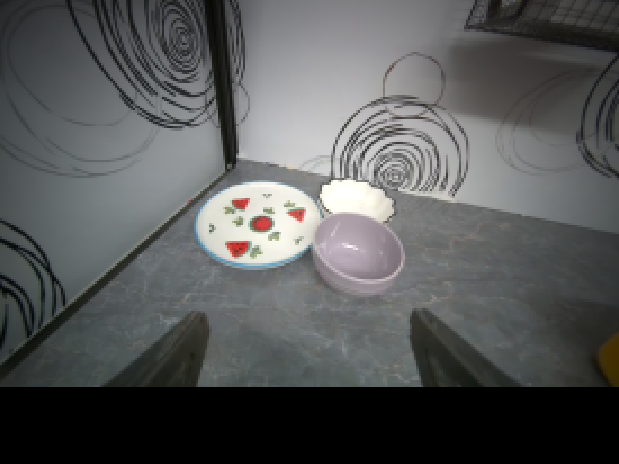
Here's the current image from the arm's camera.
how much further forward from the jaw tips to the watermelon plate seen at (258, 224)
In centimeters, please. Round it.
Around 24 cm.
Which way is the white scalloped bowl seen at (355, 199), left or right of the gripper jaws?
Right.
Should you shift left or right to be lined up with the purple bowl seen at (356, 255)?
Right.
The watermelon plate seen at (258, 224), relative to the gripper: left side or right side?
Left.
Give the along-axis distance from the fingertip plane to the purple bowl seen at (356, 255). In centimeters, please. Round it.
Around 18 cm.
